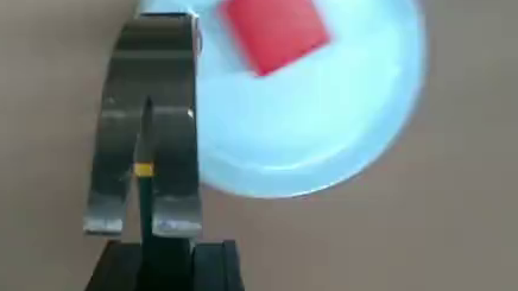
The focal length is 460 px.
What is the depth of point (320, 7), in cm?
30.3
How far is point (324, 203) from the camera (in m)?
0.34
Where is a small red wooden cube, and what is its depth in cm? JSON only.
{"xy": [275, 21], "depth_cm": 27.7}
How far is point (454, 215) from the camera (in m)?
0.34
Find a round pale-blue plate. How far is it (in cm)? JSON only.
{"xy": [296, 131], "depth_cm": 32.4}
